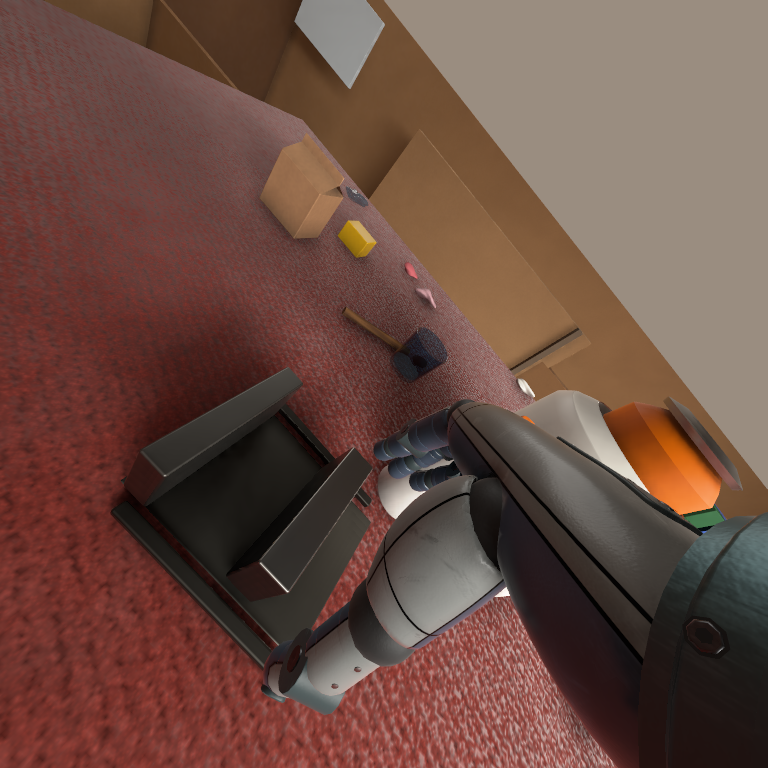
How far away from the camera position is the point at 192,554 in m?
0.215

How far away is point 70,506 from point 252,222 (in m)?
0.423

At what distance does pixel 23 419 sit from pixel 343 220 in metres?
0.650

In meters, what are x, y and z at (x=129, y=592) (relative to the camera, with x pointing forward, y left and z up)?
(0.187, 0.156, -0.128)

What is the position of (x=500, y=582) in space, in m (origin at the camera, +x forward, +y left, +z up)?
(0.072, -0.028, -0.047)

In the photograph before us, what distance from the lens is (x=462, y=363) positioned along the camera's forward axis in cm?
71.6

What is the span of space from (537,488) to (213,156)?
2.123 feet

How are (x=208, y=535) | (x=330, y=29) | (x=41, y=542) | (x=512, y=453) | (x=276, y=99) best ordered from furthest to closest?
1. (x=276, y=99)
2. (x=330, y=29)
3. (x=208, y=535)
4. (x=41, y=542)
5. (x=512, y=453)

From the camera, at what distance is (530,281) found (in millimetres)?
1479

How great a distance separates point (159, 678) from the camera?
0.580ft

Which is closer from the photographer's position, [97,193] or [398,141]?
[97,193]

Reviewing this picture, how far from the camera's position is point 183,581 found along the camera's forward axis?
0.199 meters

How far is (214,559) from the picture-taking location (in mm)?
222

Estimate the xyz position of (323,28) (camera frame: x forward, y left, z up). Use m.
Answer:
(1.381, 0.274, 1.610)

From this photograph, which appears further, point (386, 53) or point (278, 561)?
point (386, 53)

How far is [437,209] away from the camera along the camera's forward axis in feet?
4.962

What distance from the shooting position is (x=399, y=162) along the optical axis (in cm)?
149.4

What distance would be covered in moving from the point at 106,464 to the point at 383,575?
230 millimetres

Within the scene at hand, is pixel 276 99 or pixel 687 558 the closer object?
pixel 687 558

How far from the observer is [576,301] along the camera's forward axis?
1.678 meters

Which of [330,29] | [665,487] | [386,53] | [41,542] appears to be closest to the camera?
[41,542]

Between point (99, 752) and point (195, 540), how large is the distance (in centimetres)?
9.8

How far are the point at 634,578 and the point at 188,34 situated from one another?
1.769 metres
